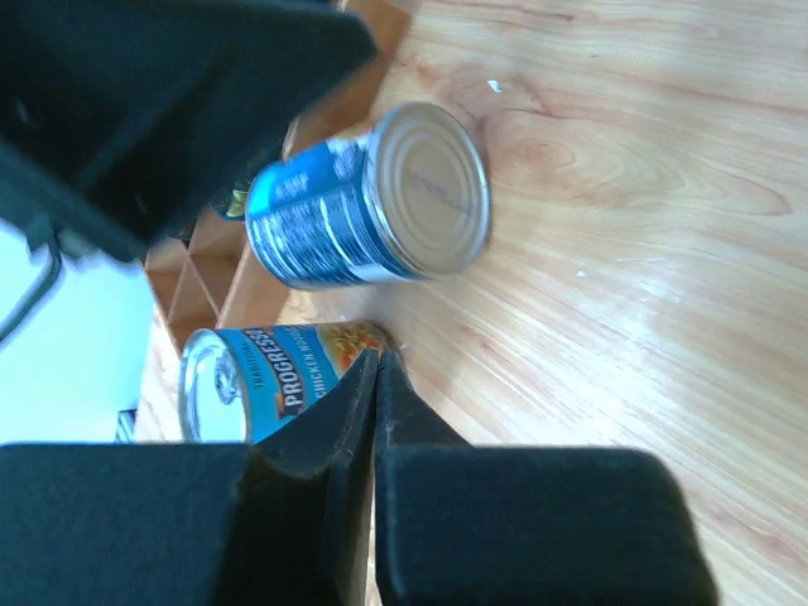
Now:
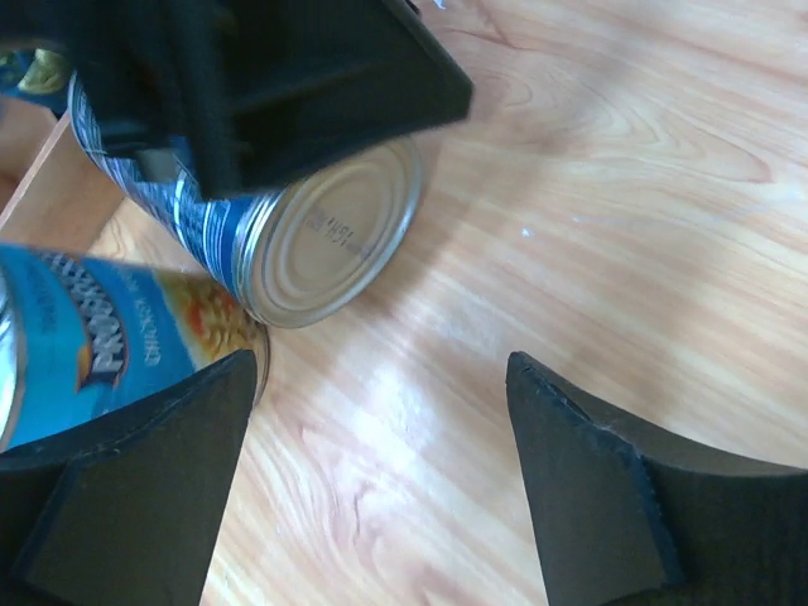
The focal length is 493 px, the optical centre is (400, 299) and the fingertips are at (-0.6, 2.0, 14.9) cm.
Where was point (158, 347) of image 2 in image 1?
[323, 386]
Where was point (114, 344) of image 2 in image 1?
[295, 389]
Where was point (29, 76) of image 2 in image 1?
[231, 208]
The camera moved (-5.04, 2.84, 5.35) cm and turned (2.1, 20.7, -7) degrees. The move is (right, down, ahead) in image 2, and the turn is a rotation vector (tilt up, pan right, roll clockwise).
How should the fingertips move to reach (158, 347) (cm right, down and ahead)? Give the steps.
In image 1: (323, 386)
Lens distortion: small
With the camera's turn undone = (323, 386) rotated by (-2.1, -20.7, 7) degrees = (106, 395)
Shift in x = 106 − 158 = -52 px
Pixels from centre = 106 − 400 = -294 px
Depth = (focal length × move right − pixels from centre × move ahead) / shift = (493 × (-5.04) − (-294) × 5.35) / (-52) = (-2484.72 − (-1572.9)) / (-52) = -911.82 / (-52) = 17.5 cm
Right of the camera = (x − centre x) × depth / focal length = (158 − 400) × 17.5 / 493 = -8.6 cm
Down from the camera = (y − centre y) × depth / focal length = (347 − 299) × 17.5 / 493 = 1.7 cm
Offset = (right, down, depth) − fingertips = (-8.6, 1.7, 17.5) − (-0.6, 2.0, 14.9) = (-8.0, -0.3, 2.6) cm
Between the fingers? no
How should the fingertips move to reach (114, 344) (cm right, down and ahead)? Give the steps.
In image 1: (295, 389)
Lens distortion: small
With the camera's turn undone = (295, 389) rotated by (-2.1, -20.7, 7) degrees = (68, 397)
Shift in y = 397 − 344 = 53 px
Pixels from centre = 397 − 299 = 98 px
Depth = (focal length × move down − pixels from centre × move ahead) / shift = (493 × 2.84 − 98 × 5.35) / 53 = (1400.12 − 524.3) / 53 = 875.82 / 53 = 16.5 cm
Right of the camera = (x − centre x) × depth / focal length = (114 − 400) × 16.5 / 493 = -9.6 cm
Down from the camera = (y − centre y) × depth / focal length = (344 − 299) × 16.5 / 493 = 1.5 cm
Offset = (right, down, depth) − fingertips = (-9.6, 1.5, 16.5) − (-0.6, 2.0, 14.9) = (-9.0, -0.5, 1.6) cm
Between the fingers? no
